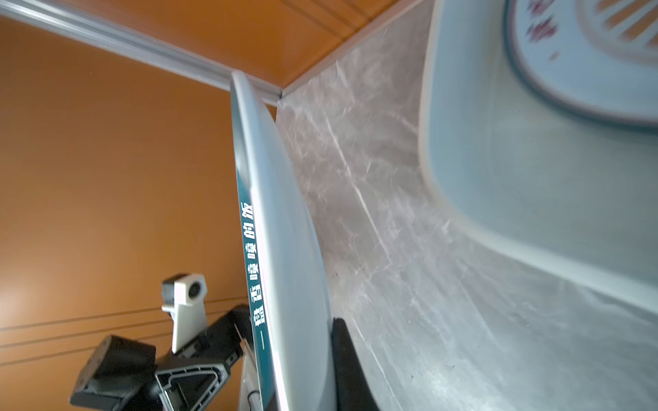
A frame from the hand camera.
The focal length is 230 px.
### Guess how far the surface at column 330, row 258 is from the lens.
approx. 41.5 centimeters

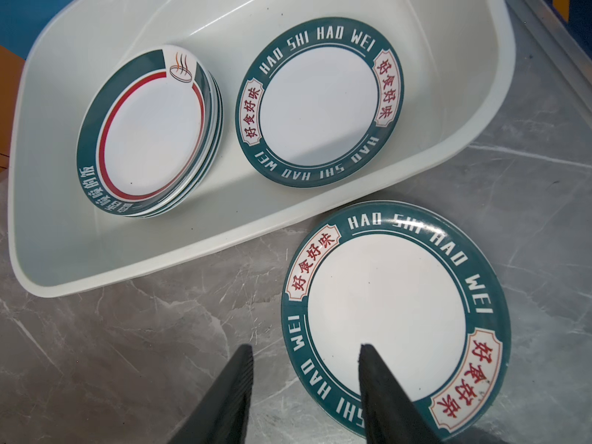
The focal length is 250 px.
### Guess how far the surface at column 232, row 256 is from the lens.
approx. 28.3 centimeters

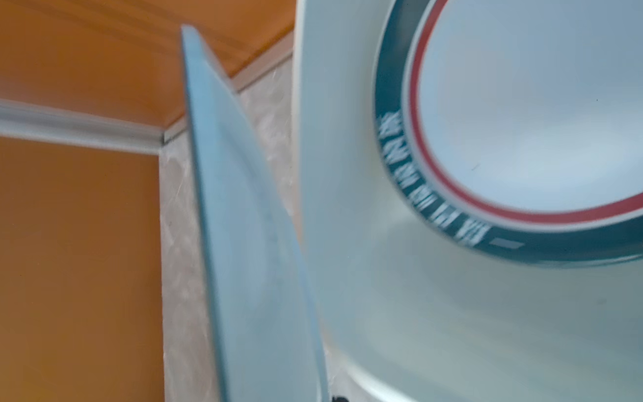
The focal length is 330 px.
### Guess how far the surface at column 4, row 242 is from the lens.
approx. 56.5 centimeters

